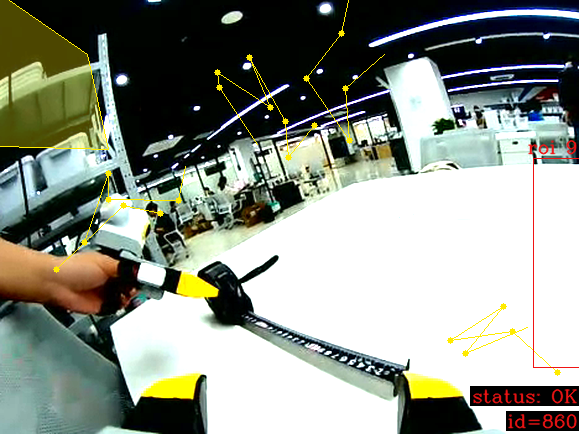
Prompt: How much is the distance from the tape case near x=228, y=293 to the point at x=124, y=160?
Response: About 0.956 metres

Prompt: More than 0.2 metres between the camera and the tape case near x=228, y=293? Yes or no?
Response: Yes

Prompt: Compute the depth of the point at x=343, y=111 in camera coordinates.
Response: About 5.534 metres

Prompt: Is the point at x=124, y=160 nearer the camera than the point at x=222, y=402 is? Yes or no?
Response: No

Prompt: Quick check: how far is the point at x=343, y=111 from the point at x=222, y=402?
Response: About 6.058 metres

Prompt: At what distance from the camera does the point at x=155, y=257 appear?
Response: About 1.018 metres

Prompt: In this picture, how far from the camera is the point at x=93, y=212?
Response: About 1.803 metres

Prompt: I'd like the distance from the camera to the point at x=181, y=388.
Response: About 0.079 metres

